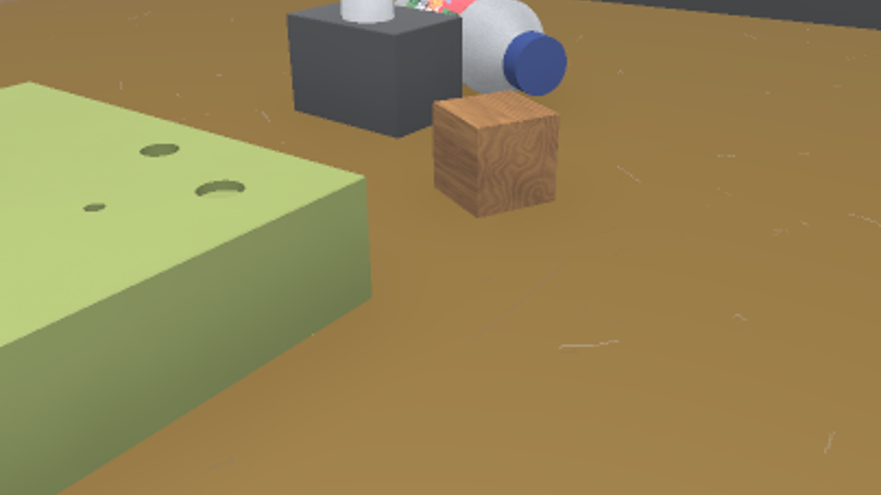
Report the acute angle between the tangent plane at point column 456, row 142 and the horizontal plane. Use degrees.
90

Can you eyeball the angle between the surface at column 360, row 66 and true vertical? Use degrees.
0

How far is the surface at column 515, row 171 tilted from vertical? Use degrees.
0

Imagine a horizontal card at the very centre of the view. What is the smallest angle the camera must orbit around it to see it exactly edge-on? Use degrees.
26

